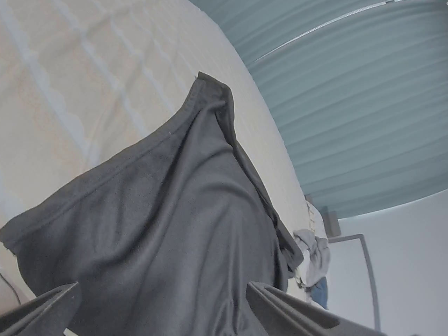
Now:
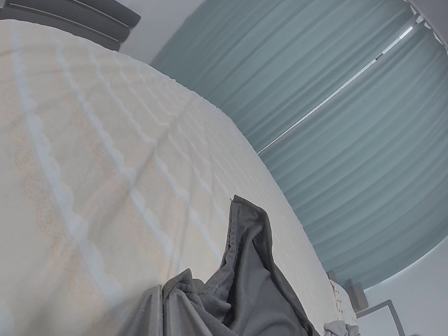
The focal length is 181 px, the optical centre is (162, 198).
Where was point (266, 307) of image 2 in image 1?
[224, 172]
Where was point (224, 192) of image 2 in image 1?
[188, 69]
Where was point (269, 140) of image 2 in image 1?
[259, 54]
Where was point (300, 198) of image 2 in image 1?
[284, 117]
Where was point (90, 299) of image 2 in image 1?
[34, 101]
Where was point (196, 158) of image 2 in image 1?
[160, 35]
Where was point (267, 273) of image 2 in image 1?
[229, 147]
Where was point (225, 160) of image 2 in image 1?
[196, 48]
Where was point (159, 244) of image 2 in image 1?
[105, 78]
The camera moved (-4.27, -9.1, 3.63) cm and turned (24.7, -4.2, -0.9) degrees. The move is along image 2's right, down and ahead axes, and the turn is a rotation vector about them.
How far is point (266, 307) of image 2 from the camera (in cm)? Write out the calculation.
Same point in image 1: (224, 172)
Lens distortion: too large to triangulate
Depth by eye ≈ 23.6 cm
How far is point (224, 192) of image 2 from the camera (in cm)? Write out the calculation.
Same point in image 1: (188, 69)
Lens distortion: too large to triangulate
Depth by eye ≈ 34.4 cm
